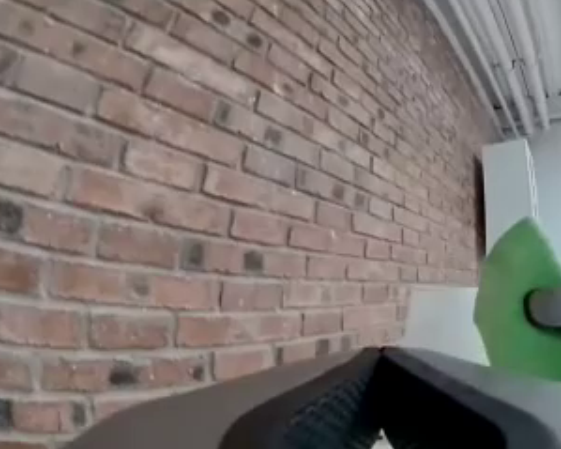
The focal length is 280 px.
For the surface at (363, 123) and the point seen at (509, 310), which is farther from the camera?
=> the surface at (363, 123)
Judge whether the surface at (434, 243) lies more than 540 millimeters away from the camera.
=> yes
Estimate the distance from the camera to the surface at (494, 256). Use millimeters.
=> about 156 millimeters
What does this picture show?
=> A tilted view of a reddish brick wall, with a bright green object at the right, dark gripper parts at the bottom and white pipes near the ceiling.
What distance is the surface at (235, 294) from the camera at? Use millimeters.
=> about 495 millimeters
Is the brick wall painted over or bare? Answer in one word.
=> Bare
